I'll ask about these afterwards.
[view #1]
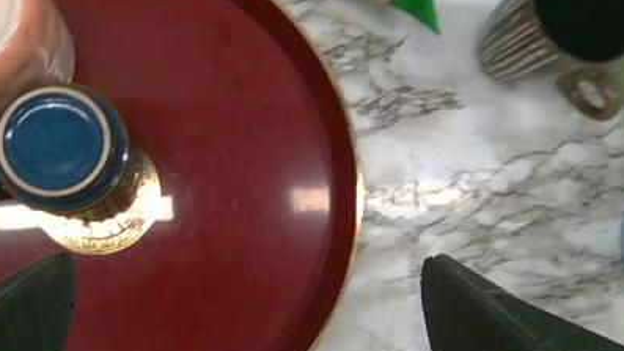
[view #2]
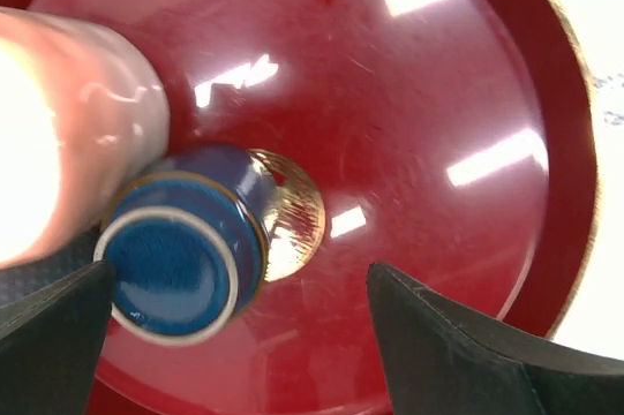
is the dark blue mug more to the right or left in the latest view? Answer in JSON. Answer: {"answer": "left"}
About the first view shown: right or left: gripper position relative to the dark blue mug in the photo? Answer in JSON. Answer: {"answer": "right"}
